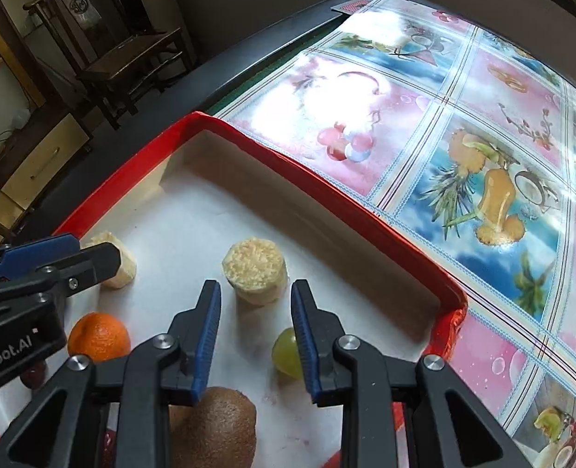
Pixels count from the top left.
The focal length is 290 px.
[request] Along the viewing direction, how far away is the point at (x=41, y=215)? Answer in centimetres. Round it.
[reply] 19
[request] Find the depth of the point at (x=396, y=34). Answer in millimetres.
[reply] 256
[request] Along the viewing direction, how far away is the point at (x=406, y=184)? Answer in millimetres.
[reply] 171
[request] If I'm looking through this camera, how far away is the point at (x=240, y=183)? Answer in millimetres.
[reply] 174
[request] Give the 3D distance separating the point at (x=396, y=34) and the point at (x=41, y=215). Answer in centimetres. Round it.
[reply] 42
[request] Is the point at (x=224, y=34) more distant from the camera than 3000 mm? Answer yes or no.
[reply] no
